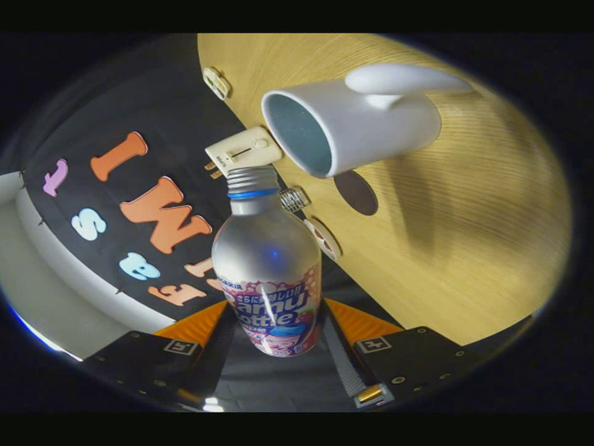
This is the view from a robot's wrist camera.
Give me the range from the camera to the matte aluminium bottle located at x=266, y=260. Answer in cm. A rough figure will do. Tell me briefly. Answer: The camera is 10 centimeters from the matte aluminium bottle located at x=266, y=260.
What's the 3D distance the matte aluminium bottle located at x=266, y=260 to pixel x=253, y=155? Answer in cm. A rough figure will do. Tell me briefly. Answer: Looks like 42 centimeters.
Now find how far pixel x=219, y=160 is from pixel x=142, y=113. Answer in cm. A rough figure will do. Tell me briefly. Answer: Close to 56 centimeters.
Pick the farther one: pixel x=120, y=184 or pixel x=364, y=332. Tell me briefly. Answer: I'd go with pixel x=120, y=184.
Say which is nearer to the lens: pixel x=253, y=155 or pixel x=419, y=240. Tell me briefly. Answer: Pixel x=419, y=240 is the nearer one.
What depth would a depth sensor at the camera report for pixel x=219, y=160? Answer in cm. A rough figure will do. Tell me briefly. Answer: Approximately 43 centimeters.
